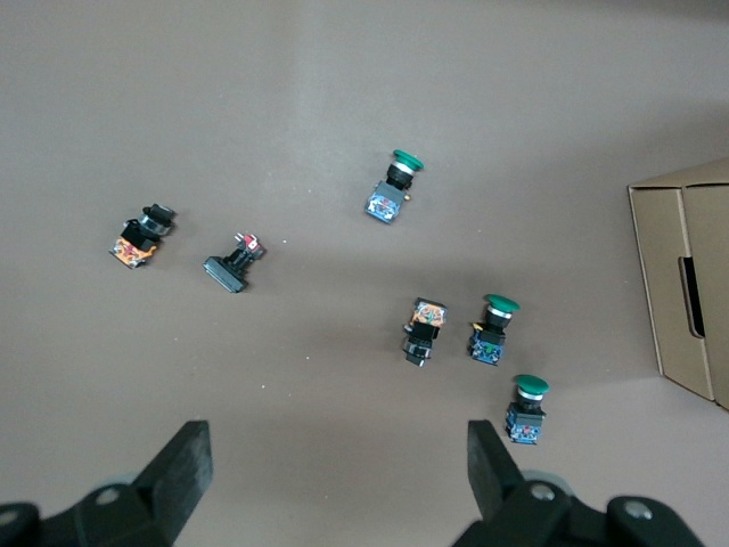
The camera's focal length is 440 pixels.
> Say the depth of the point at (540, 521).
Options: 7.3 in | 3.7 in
3.7 in
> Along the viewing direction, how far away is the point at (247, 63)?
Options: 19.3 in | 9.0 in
19.3 in
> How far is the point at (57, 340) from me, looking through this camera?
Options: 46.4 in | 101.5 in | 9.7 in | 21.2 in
21.2 in
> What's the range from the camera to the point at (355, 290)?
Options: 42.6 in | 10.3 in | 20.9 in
20.9 in
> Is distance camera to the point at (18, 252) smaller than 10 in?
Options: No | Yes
No
